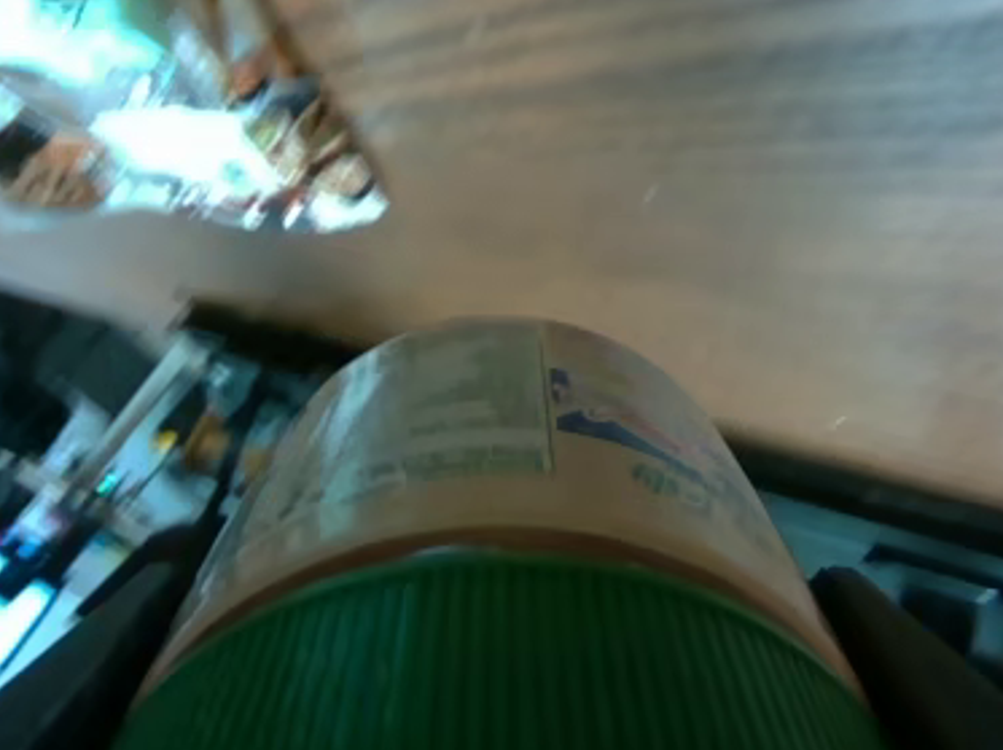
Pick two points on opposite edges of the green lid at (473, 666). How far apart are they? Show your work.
Actual span ≈ 4.9 cm
Endpoints: (178, 666), (821, 666)
Span in the image = 821 − 178 = 643 px
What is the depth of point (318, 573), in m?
0.067
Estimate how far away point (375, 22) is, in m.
0.226
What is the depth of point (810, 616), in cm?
7.4
